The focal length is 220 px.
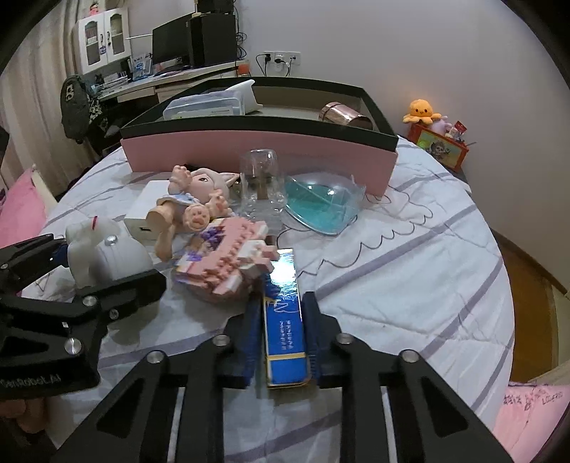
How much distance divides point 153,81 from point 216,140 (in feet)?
4.23

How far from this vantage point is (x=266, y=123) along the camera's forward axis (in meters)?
0.15

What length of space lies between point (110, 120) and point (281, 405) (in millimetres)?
2054

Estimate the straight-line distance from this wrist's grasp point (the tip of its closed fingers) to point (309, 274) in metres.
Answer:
0.03

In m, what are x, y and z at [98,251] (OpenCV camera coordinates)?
(-0.098, 0.004, 0.088)

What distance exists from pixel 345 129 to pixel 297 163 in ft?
0.17

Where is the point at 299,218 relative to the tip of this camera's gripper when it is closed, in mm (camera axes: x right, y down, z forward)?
(12, -55, 25)

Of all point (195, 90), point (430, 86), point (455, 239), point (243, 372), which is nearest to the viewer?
point (243, 372)

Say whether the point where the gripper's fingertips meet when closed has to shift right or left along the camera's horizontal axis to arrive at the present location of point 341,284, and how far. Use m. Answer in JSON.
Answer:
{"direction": "right", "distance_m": 0.036}

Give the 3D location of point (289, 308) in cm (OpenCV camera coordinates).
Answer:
(0.4, 3.2, 10.5)

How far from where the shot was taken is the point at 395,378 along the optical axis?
6.1 centimetres

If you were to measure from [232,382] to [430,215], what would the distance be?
7.98 inches

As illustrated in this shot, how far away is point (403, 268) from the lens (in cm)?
13.5

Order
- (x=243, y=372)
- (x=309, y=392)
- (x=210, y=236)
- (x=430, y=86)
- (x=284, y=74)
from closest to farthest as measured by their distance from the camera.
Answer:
(x=243, y=372)
(x=309, y=392)
(x=210, y=236)
(x=430, y=86)
(x=284, y=74)

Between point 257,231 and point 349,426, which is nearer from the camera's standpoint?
point 349,426

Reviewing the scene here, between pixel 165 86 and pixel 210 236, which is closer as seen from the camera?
pixel 210 236

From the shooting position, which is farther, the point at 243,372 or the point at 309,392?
the point at 309,392

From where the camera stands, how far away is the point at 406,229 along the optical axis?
0.16m

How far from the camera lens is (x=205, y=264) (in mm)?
107

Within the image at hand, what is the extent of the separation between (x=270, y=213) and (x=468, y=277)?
16.5cm

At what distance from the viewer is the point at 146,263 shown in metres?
0.10

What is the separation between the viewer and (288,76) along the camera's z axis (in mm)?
1081

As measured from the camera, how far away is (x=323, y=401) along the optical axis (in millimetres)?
86

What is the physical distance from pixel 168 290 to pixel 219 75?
4.436 feet

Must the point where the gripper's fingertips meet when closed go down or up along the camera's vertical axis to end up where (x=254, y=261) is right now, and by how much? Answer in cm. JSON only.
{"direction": "up", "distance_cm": 2.8}

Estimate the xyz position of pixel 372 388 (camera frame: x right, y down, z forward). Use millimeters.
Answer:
(28, 44, 52)

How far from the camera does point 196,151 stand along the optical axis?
0.18 meters
